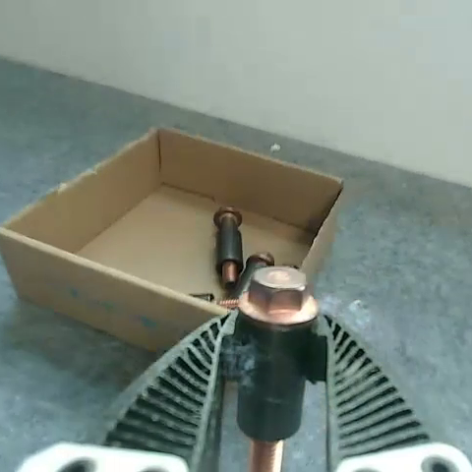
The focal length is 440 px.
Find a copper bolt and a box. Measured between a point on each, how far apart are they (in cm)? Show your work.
Copper bolt: at (265, 454), depth ≈ 12.1 cm
Box: at (111, 251), depth ≈ 29.7 cm
Difference in the image plane ≈ 12.7 cm
Depth difference = 29.7 - 12.1 = 17.6 cm
Straight-line distance = √(difference in the image plane² + depth difference²) = √(12.7² + 17.6²) = 21.7 cm
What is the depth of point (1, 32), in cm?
53.0
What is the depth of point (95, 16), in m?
0.476
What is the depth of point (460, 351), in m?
0.271
